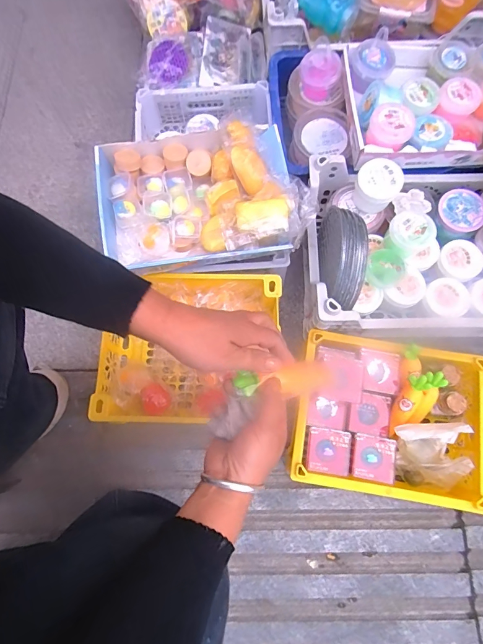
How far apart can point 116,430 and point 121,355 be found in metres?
0.13

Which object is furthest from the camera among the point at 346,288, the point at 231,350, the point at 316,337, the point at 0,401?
the point at 316,337

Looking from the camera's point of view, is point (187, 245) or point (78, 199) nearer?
point (187, 245)

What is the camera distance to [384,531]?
0.59m

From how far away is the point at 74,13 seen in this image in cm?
96.7

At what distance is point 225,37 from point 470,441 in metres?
0.88

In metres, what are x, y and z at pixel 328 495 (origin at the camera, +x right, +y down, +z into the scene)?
(0.144, 0.287, 0.606)

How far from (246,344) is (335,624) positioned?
0.51 m

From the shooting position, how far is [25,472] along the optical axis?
60.9 centimetres

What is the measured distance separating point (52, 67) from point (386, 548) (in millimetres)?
1242

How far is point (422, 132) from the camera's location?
1.944 ft

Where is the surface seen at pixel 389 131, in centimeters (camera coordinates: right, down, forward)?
(22.9, -29.3, 56.6)

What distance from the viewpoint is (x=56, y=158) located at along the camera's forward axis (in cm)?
79.6

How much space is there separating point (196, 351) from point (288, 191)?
0.35 m

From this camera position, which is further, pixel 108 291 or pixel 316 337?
pixel 316 337

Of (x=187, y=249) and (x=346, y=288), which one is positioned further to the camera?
(x=187, y=249)

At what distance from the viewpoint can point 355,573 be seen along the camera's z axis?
57.6 cm

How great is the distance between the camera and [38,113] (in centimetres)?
85.2

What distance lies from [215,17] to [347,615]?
3.659ft

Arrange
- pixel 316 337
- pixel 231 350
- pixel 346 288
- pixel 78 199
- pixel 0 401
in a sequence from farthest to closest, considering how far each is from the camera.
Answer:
pixel 78 199 → pixel 316 337 → pixel 346 288 → pixel 0 401 → pixel 231 350

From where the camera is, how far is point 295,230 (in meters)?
0.55

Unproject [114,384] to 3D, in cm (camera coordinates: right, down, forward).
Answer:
(-21.1, 10.4, 61.0)

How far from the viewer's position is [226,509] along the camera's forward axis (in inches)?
12.75
